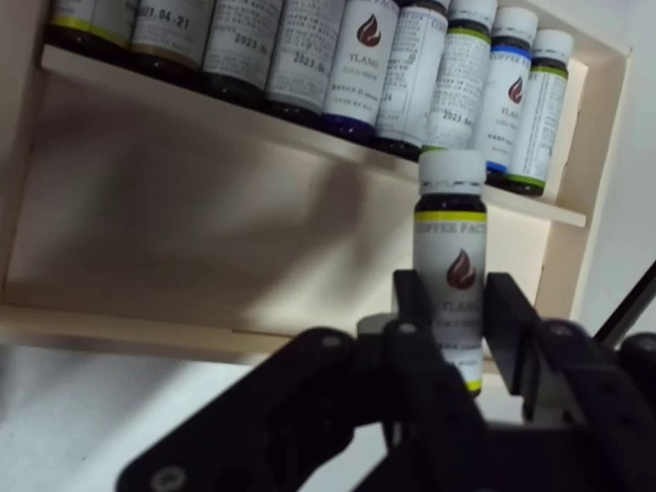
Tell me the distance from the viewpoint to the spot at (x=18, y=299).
About 0.192 m.
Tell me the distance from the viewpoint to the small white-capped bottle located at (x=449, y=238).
About 0.160 m.
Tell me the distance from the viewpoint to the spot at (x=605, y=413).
About 0.088 m.
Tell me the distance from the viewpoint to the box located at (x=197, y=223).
About 0.212 m.
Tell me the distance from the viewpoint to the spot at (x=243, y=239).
About 0.220 m.
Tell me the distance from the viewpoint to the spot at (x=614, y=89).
About 0.262 m.
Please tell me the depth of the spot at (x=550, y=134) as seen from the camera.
Looks like 0.246 m.
